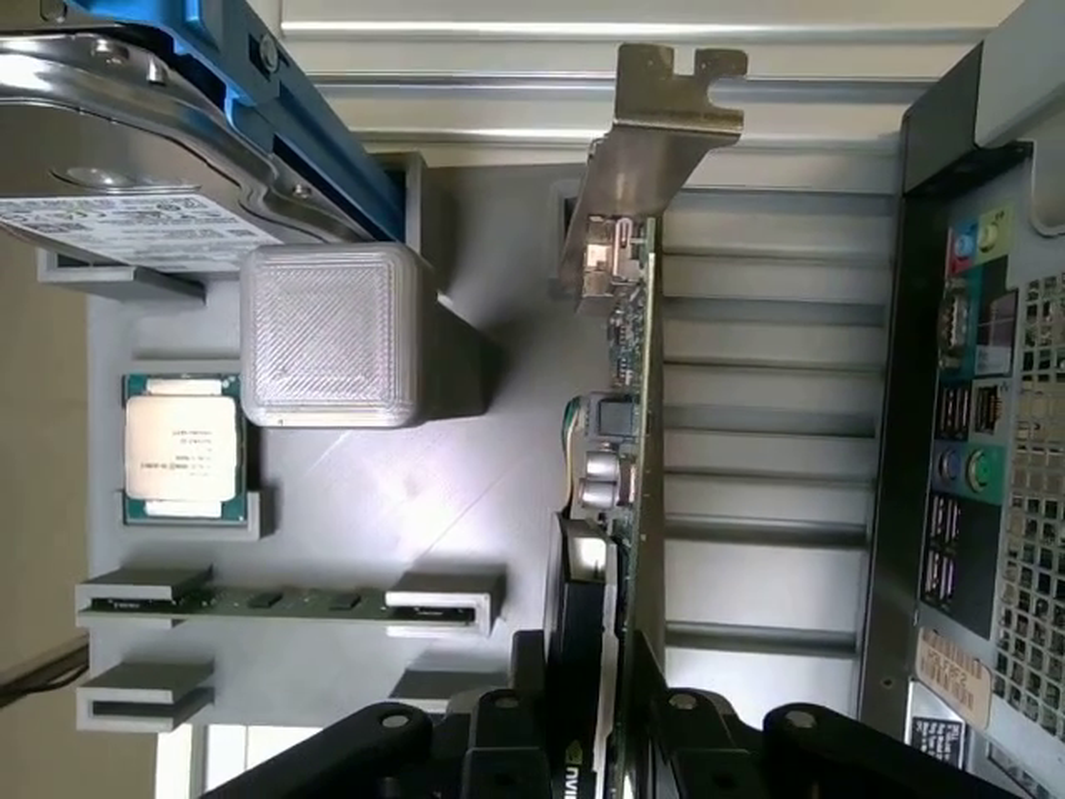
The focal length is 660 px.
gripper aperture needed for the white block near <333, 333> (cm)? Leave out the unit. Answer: 2.8
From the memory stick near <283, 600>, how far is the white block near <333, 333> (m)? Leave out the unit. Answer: 0.172
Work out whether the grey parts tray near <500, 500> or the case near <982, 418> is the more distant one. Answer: grey parts tray
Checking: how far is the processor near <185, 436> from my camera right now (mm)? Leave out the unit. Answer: 232
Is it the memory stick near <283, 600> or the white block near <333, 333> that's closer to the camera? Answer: white block
